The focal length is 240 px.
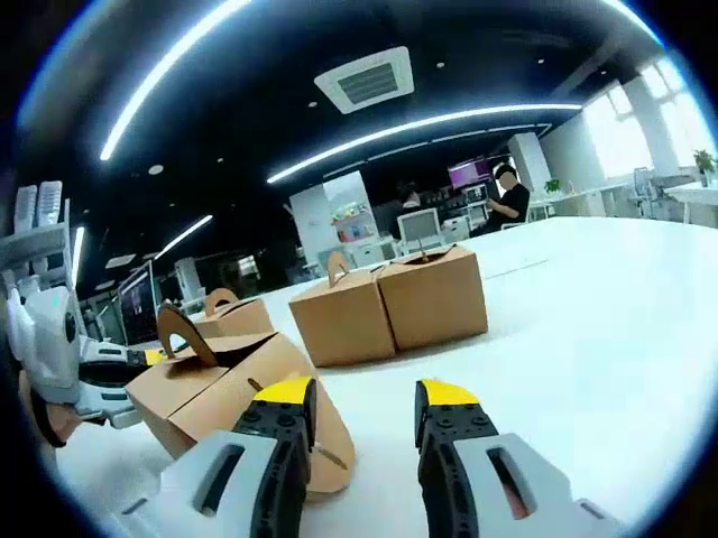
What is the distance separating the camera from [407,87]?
2.07m

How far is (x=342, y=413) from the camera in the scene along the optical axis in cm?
16.1

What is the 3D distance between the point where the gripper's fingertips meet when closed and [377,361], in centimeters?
10.8

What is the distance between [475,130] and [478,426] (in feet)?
18.15

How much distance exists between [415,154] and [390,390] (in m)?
5.33

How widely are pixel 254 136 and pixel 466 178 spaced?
279.3 cm

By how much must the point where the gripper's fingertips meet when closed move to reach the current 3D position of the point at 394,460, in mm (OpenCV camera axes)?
(6, 55, -24)

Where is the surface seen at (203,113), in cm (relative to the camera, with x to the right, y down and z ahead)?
(-162.7, -157.9, 158.2)

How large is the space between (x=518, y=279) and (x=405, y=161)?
504.6 cm

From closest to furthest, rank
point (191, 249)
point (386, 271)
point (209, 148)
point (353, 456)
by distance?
point (353, 456), point (386, 271), point (209, 148), point (191, 249)

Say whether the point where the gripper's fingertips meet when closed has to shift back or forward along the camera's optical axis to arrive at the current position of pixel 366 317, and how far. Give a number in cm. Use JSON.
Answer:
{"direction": "forward", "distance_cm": 9.7}

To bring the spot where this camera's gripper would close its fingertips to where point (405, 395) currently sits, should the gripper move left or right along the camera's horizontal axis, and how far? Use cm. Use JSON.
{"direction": "right", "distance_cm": 2.1}

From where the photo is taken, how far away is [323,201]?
16.377 ft

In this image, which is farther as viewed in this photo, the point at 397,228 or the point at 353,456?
the point at 397,228

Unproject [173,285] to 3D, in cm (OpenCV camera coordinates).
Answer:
(-443.7, 36.3, 417.5)

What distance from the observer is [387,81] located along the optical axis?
188.5 centimetres

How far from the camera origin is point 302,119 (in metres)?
2.44

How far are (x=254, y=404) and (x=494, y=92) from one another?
13.325 feet

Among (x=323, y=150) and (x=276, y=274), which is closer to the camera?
(x=323, y=150)

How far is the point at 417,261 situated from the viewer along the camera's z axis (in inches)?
9.13

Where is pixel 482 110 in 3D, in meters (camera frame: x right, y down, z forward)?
(1.996, -2.690, 2.957)

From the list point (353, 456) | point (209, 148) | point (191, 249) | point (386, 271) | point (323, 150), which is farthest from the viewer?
point (191, 249)

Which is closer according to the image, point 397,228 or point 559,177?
point 397,228

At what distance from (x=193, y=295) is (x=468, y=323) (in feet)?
18.95

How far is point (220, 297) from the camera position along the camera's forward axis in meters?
0.31

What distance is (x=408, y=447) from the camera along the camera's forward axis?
111mm

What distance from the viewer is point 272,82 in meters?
1.58
